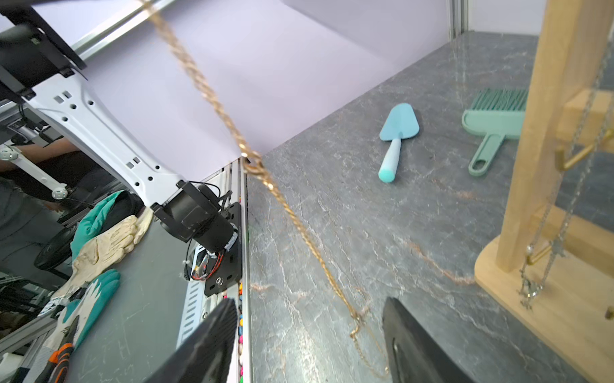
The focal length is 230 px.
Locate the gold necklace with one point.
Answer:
(206, 89)

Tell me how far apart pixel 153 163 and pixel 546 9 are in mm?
406

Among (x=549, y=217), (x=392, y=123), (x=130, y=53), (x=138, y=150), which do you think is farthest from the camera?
(x=130, y=53)

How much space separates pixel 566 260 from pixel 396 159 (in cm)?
21.9

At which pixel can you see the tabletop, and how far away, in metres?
(366, 215), 0.357 metres

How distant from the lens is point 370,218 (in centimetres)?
35.0

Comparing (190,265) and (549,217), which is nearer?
(549,217)

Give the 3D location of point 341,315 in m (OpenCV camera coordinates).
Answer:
(0.042, 0.141, 0.280)

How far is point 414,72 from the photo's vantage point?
57.6 cm

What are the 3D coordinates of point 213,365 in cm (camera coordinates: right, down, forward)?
(-3.3, 5.6, 8.0)

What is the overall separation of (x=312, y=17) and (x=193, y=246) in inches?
22.52

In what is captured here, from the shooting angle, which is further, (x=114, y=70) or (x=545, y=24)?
(x=114, y=70)

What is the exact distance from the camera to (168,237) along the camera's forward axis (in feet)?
1.920

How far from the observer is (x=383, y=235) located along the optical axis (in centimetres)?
32.3

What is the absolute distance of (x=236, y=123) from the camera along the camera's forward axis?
0.636 meters

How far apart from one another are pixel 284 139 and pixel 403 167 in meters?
0.402

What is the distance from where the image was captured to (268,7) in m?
0.514

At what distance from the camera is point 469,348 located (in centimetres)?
21.2

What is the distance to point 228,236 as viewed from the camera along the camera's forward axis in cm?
42.9
